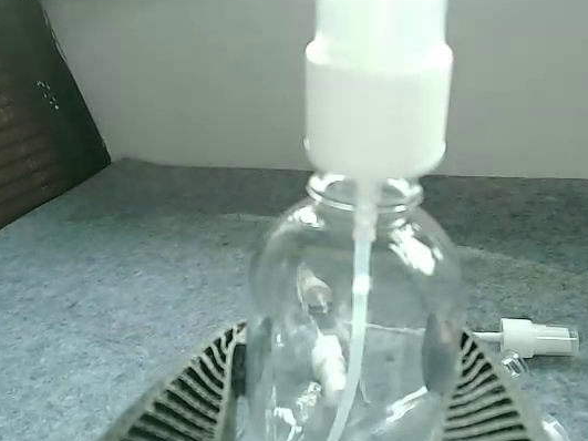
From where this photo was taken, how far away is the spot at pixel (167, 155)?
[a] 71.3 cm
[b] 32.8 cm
a
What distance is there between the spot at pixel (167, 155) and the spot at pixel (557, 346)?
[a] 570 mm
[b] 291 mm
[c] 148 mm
a
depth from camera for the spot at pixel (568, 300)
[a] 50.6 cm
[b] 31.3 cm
b
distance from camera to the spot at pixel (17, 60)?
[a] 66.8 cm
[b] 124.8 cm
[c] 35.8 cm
a
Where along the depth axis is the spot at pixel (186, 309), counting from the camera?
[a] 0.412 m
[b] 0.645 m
a
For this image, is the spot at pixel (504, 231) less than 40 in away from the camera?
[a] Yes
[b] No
a
